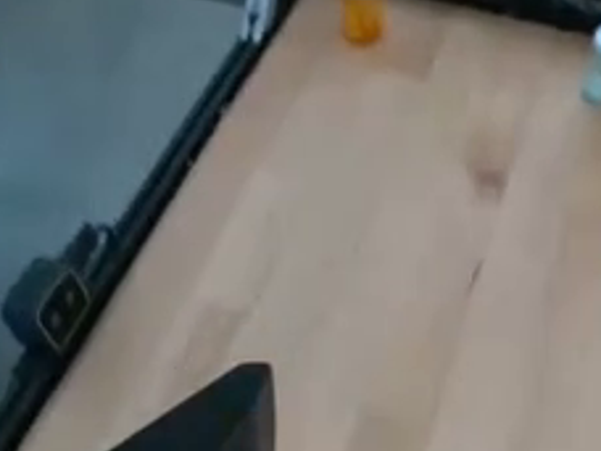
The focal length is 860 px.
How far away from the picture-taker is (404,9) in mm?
791

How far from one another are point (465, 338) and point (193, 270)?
7.79 inches

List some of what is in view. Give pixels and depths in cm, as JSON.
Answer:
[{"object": "orange bottle", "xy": [365, 11], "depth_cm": 74.6}]

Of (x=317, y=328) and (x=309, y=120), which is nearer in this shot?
(x=317, y=328)

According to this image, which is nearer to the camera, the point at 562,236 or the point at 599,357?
the point at 599,357

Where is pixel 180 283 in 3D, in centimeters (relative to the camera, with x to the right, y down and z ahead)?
(-8.2, 4.1, 61.3)

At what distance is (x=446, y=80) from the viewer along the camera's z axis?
72.9cm

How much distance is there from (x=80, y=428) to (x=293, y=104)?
0.315 metres

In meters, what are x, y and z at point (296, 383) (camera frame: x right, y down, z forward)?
(-0.001, 0.103, 0.558)

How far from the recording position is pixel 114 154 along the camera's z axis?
185.5 cm

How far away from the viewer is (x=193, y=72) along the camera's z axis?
2007mm

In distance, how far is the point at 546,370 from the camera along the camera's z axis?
1.808ft

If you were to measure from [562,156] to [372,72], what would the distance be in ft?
0.588

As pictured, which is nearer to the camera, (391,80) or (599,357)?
(599,357)

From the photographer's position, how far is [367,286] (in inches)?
23.71

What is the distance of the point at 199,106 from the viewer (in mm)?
721

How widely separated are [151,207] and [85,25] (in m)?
1.600

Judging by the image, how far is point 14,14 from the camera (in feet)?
7.133
